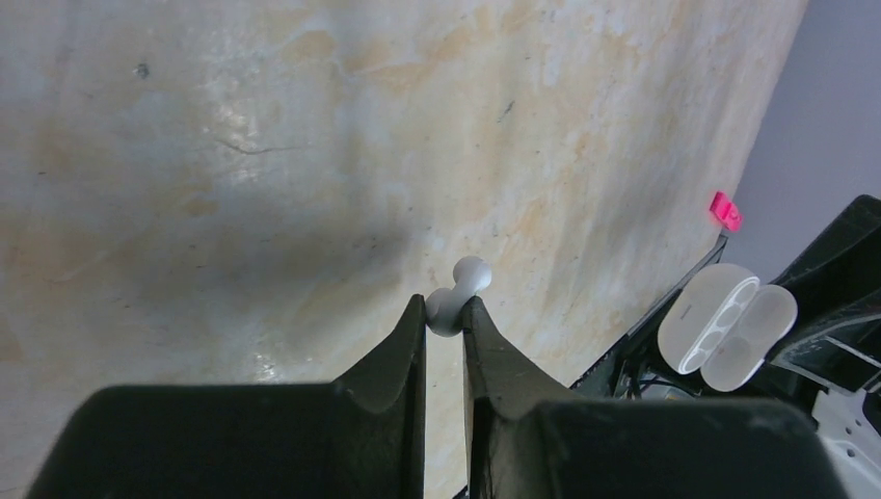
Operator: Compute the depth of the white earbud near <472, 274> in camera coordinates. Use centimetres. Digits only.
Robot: 14.1
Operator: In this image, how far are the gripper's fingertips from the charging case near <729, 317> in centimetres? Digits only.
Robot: 17.5
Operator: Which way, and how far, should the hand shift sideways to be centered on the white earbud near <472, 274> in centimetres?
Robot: right: 0.8
